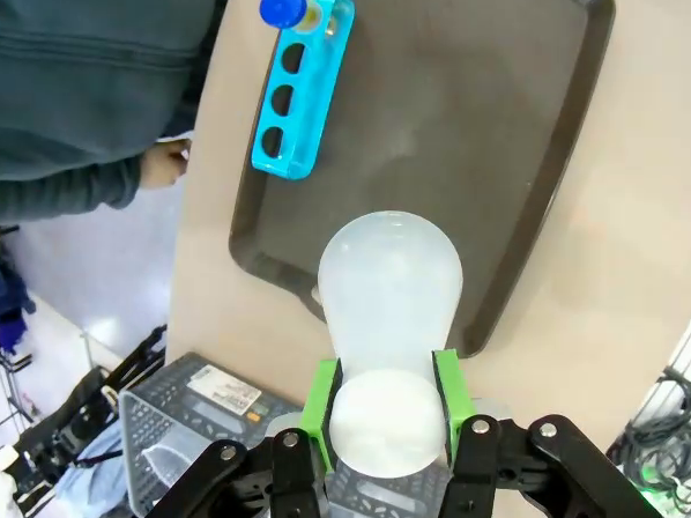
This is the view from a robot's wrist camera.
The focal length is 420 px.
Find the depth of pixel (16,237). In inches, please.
80.8 inches.
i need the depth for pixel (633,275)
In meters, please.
0.351 meters.
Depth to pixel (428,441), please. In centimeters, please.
11.4 centimeters.
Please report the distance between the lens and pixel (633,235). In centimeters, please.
34.1 centimeters.
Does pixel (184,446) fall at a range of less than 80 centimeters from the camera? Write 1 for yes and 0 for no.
1
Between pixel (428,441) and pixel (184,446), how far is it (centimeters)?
44.5 centimeters.
